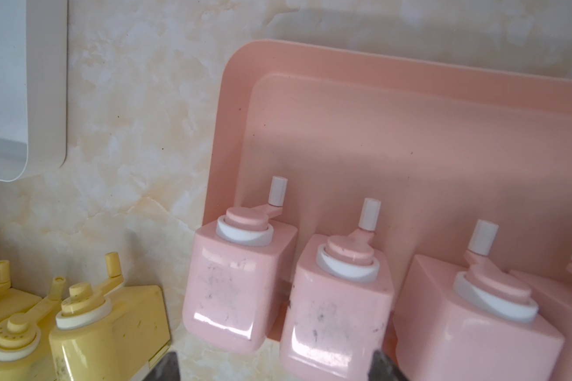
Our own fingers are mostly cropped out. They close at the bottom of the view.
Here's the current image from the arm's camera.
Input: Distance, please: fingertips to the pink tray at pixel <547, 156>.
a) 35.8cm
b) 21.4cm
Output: b)
